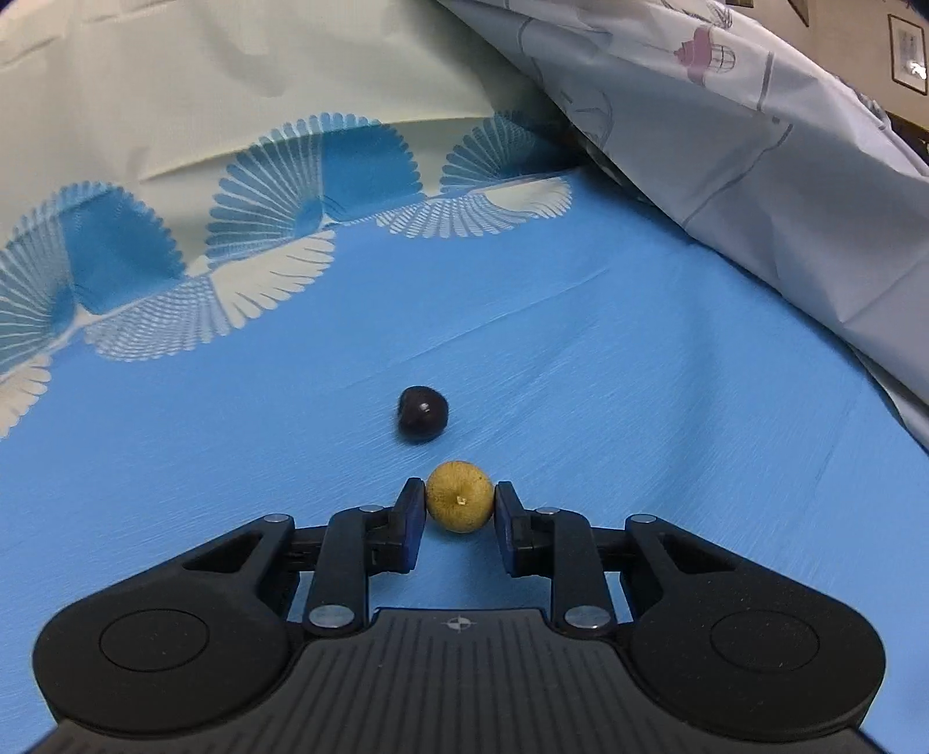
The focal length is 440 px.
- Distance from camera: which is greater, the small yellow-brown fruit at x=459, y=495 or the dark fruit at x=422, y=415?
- the dark fruit
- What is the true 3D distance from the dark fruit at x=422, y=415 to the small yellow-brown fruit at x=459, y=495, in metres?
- approx. 0.062 m
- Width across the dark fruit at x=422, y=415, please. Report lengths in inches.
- approx. 0.9 in
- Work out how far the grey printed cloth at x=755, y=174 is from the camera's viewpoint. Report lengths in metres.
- approx. 0.271 m
